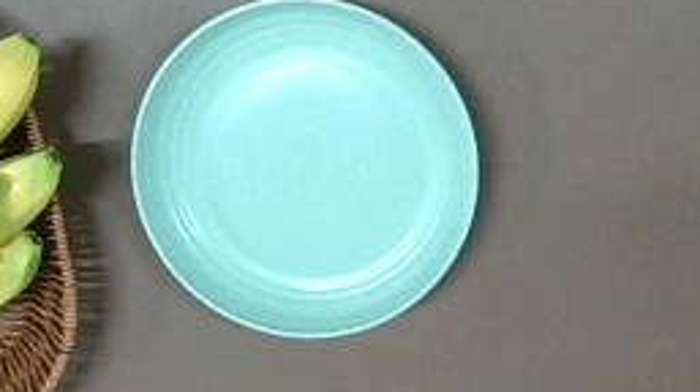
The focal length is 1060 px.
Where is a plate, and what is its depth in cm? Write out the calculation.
Location: (303, 164)
Endpoints: (132, 168), (480, 168)
Size in the image = 480 - 132 = 348 px
Real size: about 19.9 cm
Distance = focal length * real size / size in the image = 1060 * 19.9 / 348 = 60.6 cm
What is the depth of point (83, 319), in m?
0.65
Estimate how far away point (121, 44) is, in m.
0.61
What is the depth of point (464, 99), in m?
0.61
